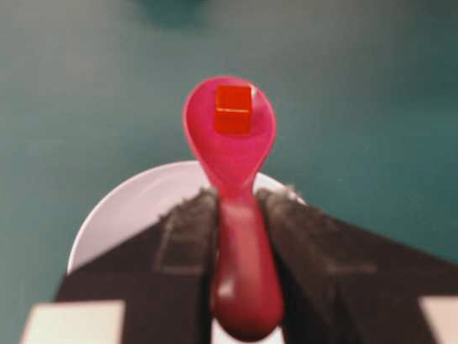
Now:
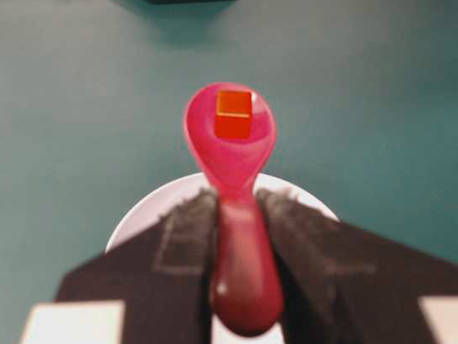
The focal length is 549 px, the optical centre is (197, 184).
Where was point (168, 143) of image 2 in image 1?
[150, 128]
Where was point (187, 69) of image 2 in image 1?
[174, 52]
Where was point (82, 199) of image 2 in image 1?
[56, 181]
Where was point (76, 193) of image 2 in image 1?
[50, 174]
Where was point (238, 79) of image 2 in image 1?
[227, 66]
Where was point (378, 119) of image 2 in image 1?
[367, 118]
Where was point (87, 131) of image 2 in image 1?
[65, 110]
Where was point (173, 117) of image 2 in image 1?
[157, 102]
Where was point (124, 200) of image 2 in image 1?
[100, 185]
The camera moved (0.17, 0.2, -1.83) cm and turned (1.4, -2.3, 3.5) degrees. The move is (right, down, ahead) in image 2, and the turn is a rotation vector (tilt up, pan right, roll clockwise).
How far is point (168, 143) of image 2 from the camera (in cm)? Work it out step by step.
Same point in image 1: (150, 128)
Lens distortion: small
Without the rotation = (150, 128) rotated by (-1.4, 2.3, -3.5) degrees = (169, 144)
Parallax in x = 169 − 168 = 1 px, too small to triangulate
Depth ≈ 46.5 cm
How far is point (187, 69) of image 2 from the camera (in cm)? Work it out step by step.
Same point in image 1: (174, 52)
Lens distortion: small
Without the rotation = (174, 52) rotated by (-1.4, 2.3, -3.5) degrees = (189, 67)
Parallax in x = 189 − 187 = 2 px, too small to triangulate
Depth ≈ 52.1 cm
